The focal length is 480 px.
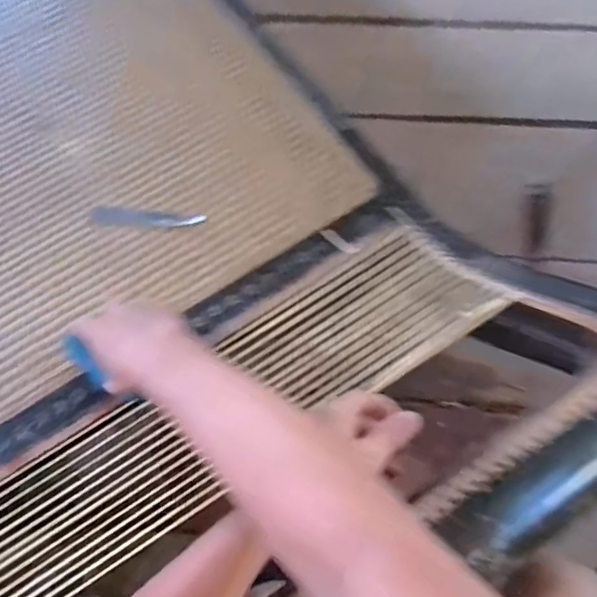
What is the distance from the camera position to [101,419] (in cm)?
50.0

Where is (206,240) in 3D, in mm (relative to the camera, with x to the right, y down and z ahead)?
(-119, -70, 604)

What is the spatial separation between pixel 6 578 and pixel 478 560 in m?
0.426

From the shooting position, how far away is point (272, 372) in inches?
20.65

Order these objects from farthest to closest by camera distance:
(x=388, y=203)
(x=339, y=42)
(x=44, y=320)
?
(x=339, y=42), (x=388, y=203), (x=44, y=320)

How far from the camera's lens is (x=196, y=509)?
41.8cm

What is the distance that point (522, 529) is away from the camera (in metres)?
0.396

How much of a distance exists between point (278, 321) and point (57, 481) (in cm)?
30.3

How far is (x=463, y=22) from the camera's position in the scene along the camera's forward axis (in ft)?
4.330

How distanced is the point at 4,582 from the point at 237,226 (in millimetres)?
470

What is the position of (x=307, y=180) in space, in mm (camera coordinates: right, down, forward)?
(5, -146, 651)

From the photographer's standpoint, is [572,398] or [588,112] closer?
[572,398]

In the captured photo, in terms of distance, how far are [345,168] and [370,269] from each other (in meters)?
0.145

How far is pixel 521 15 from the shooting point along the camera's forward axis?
128.2 cm

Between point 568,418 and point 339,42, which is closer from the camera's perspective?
point 568,418

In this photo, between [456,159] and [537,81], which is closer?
[456,159]

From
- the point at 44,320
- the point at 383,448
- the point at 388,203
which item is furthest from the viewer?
the point at 388,203

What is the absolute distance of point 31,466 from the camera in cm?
47.3

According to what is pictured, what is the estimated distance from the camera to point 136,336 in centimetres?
38.6

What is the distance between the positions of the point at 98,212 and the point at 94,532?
38.5 cm

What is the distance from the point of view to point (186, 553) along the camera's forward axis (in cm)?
31.5

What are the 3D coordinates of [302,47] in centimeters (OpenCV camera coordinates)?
(-0.7, -60.2, 129.1)

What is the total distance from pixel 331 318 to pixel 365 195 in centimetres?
17.5
